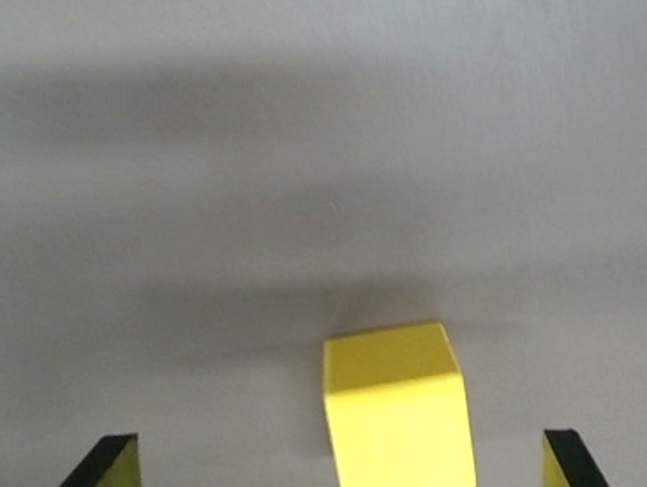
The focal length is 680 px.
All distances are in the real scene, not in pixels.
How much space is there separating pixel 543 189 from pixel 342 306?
0.306 feet

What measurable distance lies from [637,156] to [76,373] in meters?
0.242

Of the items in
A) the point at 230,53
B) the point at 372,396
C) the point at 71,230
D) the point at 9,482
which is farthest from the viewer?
the point at 9,482

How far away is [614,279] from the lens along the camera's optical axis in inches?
10.78

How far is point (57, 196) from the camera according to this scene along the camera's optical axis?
0.887 feet

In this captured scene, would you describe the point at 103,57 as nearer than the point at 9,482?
Yes

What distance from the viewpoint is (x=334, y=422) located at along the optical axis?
23.5cm

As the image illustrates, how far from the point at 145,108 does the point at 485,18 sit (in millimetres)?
132

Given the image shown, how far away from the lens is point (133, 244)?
27.5 cm

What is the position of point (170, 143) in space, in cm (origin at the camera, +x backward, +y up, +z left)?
(-26.3, 3.8, 5.8)

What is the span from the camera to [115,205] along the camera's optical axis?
0.889 ft

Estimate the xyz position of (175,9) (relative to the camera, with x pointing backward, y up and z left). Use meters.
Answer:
(-0.250, 0.086, 0.054)

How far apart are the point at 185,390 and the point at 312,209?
0.306 feet

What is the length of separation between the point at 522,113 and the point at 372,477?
0.144 metres

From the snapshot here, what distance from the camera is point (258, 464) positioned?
0.987 ft

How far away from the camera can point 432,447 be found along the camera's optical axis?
0.235m

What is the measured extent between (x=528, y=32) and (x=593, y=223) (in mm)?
81

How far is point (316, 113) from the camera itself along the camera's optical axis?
25.9 centimetres

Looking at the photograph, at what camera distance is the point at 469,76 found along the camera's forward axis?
0.253 metres

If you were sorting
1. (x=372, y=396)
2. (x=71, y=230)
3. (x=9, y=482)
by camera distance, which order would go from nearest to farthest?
(x=372, y=396), (x=71, y=230), (x=9, y=482)

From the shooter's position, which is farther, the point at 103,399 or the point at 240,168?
the point at 103,399

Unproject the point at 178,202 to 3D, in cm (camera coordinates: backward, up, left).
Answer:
(-27.0, 1.6, 5.5)

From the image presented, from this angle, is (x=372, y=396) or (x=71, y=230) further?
(x=71, y=230)
